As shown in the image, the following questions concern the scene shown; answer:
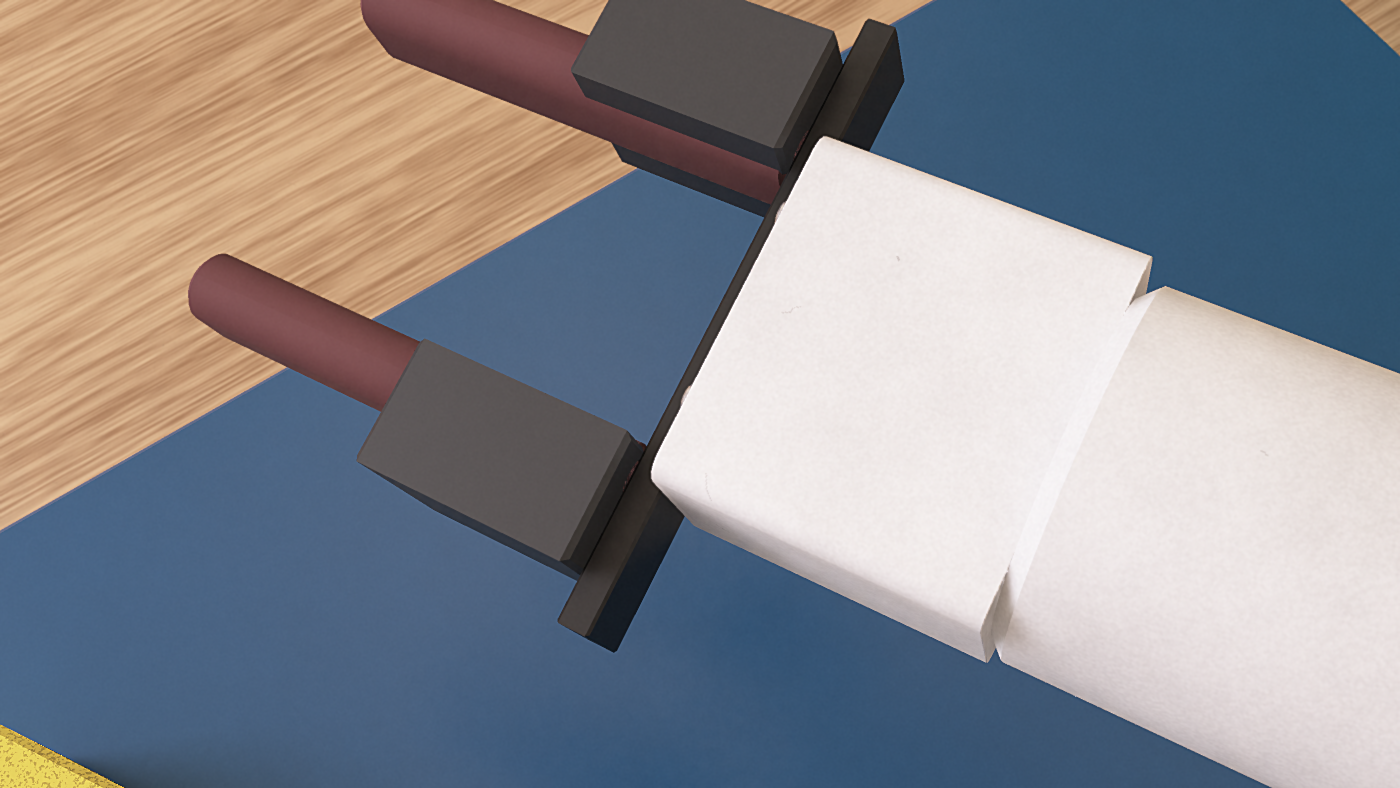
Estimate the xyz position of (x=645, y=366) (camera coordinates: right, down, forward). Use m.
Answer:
(-0.015, -0.008, 0.433)

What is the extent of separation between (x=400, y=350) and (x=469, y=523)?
32 mm

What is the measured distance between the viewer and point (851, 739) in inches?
15.26

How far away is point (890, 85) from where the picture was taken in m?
0.275

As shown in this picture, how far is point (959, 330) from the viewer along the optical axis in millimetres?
236

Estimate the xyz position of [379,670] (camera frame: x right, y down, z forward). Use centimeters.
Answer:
(-8.2, 7.1, 40.0)

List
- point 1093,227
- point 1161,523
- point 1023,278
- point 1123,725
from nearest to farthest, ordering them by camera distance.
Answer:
point 1161,523
point 1023,278
point 1123,725
point 1093,227

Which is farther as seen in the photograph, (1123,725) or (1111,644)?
(1123,725)

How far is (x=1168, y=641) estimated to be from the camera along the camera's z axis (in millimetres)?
214

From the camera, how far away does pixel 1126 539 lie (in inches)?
8.39

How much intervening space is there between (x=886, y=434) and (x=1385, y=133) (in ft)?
0.958

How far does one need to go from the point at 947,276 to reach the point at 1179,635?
64mm

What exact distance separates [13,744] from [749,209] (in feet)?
0.694

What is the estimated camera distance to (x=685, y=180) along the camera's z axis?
291 millimetres

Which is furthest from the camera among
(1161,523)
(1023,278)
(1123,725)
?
(1123,725)

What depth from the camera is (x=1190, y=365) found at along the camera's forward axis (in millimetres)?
219

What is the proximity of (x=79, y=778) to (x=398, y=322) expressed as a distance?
15.1cm

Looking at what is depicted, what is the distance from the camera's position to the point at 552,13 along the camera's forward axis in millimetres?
1572

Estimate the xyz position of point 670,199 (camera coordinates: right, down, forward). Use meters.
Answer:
(-0.009, -0.057, 0.456)

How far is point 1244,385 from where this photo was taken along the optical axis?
0.710ft

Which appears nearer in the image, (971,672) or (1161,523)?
(1161,523)

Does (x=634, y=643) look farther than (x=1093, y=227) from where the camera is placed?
No

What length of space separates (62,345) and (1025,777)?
1.255m
